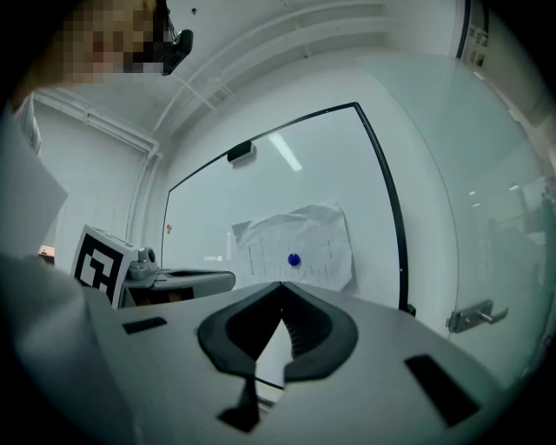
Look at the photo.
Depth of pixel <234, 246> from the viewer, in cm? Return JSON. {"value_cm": 39.3}
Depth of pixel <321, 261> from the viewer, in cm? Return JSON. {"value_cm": 27.7}
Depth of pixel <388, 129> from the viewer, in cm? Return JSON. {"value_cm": 25.0}
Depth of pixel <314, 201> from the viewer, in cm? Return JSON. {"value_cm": 30.7}
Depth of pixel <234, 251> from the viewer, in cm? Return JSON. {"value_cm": 38.9}
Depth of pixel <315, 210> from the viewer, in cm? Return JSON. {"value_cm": 30.1}
